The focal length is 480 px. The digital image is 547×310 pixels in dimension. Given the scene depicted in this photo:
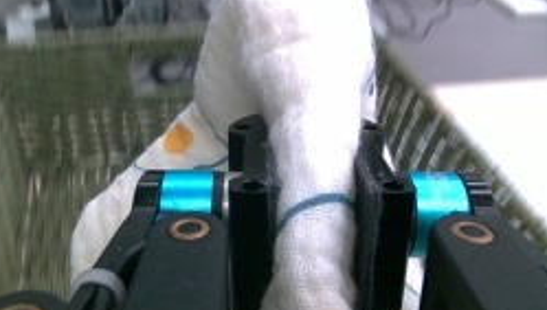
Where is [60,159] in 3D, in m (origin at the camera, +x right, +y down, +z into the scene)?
(-0.161, 0.003, 0.355)

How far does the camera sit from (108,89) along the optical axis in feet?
1.078

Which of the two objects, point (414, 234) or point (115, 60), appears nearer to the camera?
point (414, 234)

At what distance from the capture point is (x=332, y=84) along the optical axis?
0.342ft

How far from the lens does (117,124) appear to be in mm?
350

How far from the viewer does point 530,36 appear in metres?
2.084

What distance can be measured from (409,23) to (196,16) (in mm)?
917

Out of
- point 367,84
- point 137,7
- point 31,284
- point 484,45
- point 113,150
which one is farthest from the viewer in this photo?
point 484,45

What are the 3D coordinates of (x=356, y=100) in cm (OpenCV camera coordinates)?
(1.9, -1.2, 10.7)

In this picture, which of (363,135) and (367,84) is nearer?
(363,135)

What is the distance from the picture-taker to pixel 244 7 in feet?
0.422

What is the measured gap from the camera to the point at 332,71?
10.8cm

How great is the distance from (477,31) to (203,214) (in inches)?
88.74

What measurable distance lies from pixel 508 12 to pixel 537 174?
2.110 metres

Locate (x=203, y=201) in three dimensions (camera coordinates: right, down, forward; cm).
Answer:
(-1.2, 0.8, 8.3)

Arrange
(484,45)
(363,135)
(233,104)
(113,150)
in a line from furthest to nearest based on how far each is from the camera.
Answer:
(484,45) > (113,150) > (233,104) > (363,135)

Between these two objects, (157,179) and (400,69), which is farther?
(400,69)

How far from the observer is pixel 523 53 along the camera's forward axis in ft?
6.463

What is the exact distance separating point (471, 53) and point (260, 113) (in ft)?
6.577

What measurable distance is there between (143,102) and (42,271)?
0.132 metres

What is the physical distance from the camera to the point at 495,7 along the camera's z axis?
2265mm

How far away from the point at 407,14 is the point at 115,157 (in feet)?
6.559

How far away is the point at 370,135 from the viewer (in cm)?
9.9
